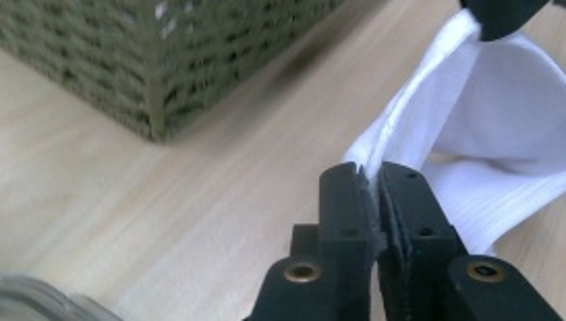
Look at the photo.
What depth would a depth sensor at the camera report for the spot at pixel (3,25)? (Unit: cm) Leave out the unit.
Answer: 22.9
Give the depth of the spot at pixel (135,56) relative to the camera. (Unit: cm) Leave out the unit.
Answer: 18.5
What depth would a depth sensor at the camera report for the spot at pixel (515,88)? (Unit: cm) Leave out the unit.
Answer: 15.3
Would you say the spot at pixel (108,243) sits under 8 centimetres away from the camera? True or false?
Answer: false
